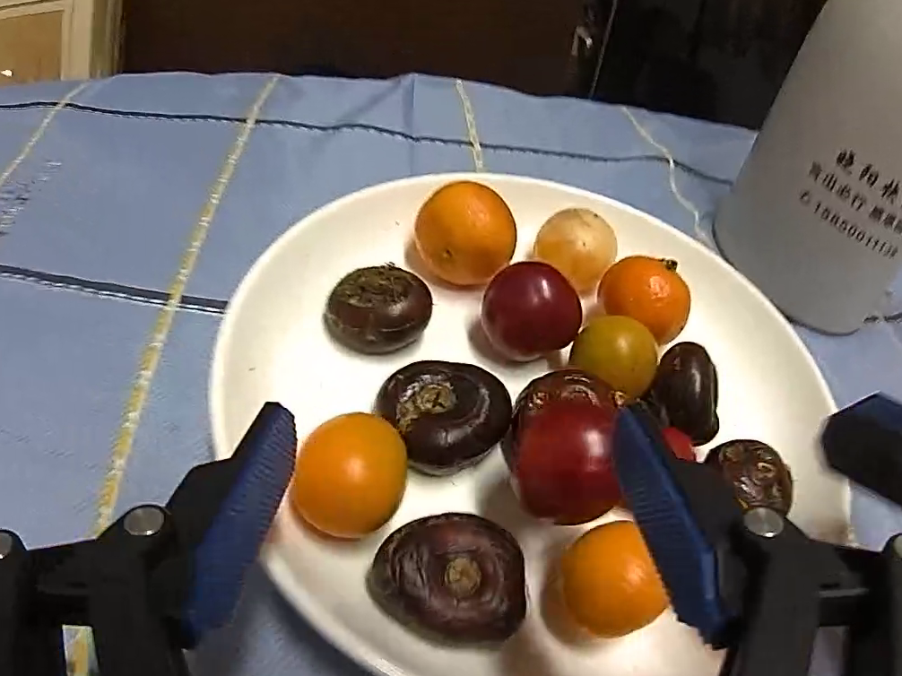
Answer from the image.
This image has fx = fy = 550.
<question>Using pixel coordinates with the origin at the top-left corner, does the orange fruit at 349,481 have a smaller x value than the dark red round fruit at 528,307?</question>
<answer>Yes</answer>
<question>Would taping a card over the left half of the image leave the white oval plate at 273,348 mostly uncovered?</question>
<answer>No</answer>
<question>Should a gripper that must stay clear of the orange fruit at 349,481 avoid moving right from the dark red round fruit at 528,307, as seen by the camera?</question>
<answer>No</answer>
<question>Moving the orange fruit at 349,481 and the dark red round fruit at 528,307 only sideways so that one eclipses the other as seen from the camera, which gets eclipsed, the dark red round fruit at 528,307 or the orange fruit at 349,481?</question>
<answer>The dark red round fruit</answer>
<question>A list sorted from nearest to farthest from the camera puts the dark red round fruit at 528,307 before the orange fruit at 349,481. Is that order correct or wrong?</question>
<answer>Wrong</answer>
